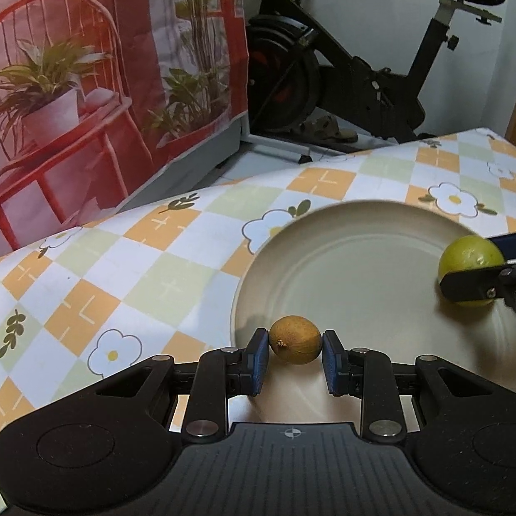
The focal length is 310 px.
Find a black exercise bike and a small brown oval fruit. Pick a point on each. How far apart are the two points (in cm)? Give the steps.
Black exercise bike: pixel (366, 77), depth ≈ 80.1 cm
Small brown oval fruit: pixel (295, 344), depth ≈ 14.5 cm
Offset in the image plane ≈ 63.8 cm
Depth offset = 80.1 − 14.5 = 65.6 cm
Distance = √(offset in the image plane² + depth offset²) = √(63.8² + 65.6²) = 91.5 cm
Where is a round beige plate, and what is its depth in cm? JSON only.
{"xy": [354, 240], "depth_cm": 22.9}
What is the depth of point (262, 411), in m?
0.138
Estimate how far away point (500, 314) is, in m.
0.184
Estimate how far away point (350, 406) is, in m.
0.157
